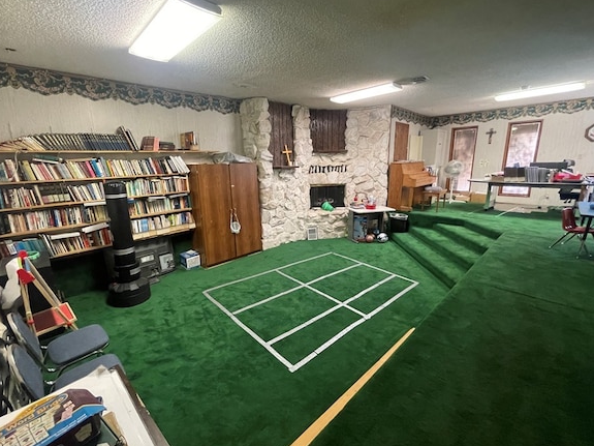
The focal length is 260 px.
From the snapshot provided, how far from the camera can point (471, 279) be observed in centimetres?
276

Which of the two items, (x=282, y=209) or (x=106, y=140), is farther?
(x=282, y=209)

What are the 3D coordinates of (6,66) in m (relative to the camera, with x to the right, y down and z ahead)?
(-3.13, -1.68, 2.66)

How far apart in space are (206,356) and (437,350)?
1.83m

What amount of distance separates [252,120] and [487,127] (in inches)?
246

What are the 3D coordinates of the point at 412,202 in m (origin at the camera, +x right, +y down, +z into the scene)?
(2.54, -0.46, 6.01)

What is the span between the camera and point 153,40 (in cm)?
219

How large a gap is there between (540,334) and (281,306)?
2.20m

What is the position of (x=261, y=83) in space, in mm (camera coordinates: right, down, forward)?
(-504, -1941, 3639)

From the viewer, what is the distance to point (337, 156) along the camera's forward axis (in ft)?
19.6

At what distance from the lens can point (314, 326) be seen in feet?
8.85

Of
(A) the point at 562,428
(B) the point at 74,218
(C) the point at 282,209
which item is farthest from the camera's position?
(C) the point at 282,209

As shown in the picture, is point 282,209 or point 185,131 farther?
point 282,209

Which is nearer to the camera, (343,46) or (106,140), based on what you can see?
(343,46)

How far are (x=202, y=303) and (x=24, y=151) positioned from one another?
2.55 meters

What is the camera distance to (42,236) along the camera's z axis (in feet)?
9.47

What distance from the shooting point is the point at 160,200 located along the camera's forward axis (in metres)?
3.87

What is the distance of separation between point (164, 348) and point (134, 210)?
6.84ft

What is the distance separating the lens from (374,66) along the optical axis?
318 centimetres

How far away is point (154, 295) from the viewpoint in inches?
130

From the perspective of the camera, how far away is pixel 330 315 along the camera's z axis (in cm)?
289

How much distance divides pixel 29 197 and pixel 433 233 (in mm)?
6007

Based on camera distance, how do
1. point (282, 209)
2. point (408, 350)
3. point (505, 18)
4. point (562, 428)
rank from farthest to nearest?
point (282, 209) → point (505, 18) → point (408, 350) → point (562, 428)
